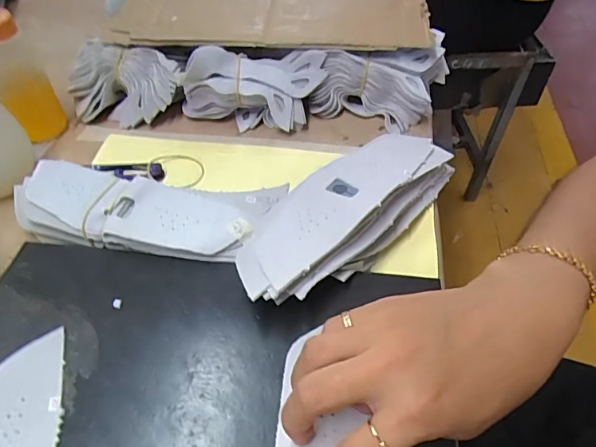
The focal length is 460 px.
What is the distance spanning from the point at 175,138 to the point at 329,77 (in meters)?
0.164

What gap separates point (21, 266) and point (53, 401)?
4.30 inches

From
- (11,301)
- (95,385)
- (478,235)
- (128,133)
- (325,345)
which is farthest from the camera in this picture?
(478,235)

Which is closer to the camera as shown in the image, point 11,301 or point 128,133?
point 11,301

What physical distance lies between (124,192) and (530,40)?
3.448ft

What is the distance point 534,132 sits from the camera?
1.580 metres

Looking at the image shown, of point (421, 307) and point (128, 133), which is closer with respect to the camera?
point (421, 307)

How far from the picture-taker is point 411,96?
1.462 ft

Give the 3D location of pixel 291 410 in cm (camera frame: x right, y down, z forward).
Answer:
(-0.3, 9.4, 23.0)

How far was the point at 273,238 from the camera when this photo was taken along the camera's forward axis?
0.313m

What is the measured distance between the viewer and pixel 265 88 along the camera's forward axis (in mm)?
436

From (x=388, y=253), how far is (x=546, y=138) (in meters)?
1.533

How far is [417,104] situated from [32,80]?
1.185 ft

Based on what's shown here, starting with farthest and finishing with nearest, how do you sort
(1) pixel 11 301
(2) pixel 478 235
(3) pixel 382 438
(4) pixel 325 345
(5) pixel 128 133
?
(2) pixel 478 235 > (5) pixel 128 133 > (1) pixel 11 301 > (4) pixel 325 345 > (3) pixel 382 438

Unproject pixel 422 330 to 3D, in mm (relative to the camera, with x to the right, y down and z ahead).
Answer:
(61, 53, 225)

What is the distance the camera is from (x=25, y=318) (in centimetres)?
29.8

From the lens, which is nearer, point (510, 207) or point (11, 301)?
point (11, 301)

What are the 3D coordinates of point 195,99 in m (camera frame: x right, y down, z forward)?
(-0.101, -0.122, 0.452)

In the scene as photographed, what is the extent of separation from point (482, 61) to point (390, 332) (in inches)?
39.53

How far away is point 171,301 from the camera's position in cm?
31.0

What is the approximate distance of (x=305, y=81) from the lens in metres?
0.450

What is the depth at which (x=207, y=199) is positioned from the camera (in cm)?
34.8

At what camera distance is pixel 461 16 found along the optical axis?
0.978 metres
